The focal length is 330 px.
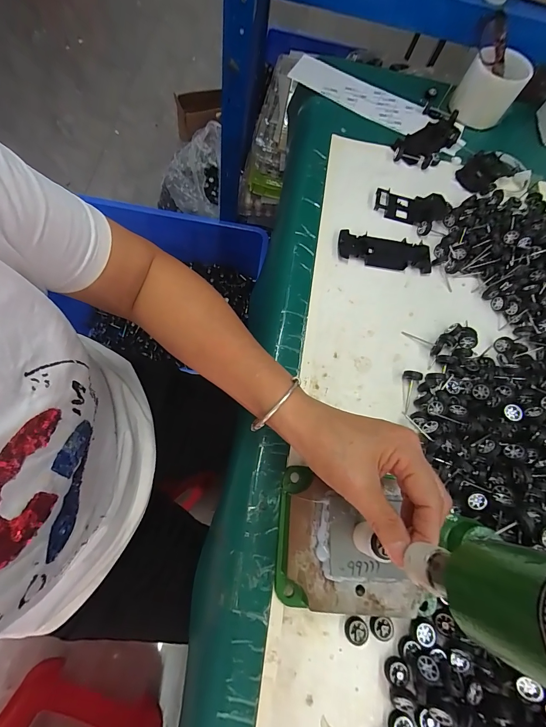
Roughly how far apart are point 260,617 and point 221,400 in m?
0.32

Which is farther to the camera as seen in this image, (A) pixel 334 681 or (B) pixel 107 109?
(B) pixel 107 109

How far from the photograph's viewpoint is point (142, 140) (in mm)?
1573

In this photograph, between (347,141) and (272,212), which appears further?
(272,212)

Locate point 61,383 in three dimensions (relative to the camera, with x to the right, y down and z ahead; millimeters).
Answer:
(-153, 14, 233)

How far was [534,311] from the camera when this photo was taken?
0.43m

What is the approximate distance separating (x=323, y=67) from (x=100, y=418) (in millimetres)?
667

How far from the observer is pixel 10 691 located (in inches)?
31.80

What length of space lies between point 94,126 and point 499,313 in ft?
6.05

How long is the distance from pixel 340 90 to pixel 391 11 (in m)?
0.13

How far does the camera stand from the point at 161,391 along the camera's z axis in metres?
0.57

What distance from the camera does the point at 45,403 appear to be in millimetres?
218

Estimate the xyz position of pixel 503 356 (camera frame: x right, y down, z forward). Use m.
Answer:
(0.279, -0.010, 0.421)

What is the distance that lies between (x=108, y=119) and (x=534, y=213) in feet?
5.66

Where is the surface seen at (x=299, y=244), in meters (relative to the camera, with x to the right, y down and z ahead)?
(0.034, -0.157, 0.433)

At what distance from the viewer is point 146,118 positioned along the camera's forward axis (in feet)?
4.93

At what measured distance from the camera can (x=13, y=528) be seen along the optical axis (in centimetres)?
20.1

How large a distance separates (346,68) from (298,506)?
70.9 cm

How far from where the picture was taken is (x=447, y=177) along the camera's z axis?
51.9 centimetres

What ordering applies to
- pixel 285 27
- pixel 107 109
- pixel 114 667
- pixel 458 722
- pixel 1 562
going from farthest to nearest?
pixel 107 109 > pixel 285 27 > pixel 114 667 > pixel 458 722 > pixel 1 562

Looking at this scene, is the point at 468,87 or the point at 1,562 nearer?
the point at 1,562

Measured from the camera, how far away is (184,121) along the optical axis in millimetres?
1222

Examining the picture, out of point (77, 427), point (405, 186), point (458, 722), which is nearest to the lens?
point (77, 427)
